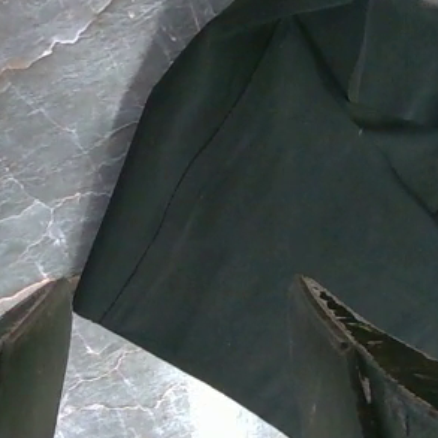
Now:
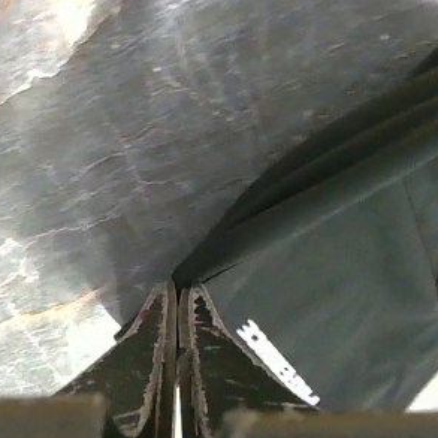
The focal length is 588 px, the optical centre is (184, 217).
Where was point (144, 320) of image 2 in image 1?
on the gripper
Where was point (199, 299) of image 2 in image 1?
on the gripper
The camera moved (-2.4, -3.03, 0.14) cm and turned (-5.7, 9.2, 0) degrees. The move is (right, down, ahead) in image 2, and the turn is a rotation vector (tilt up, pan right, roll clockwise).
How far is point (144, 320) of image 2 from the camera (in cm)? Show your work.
Match in image 1: it moves with the camera, so can't triangulate
Depth by eye ~ 11.1 cm
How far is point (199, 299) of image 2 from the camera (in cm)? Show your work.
Match in image 1: it moves with the camera, so can't triangulate
Depth by eye ~ 12.3 cm
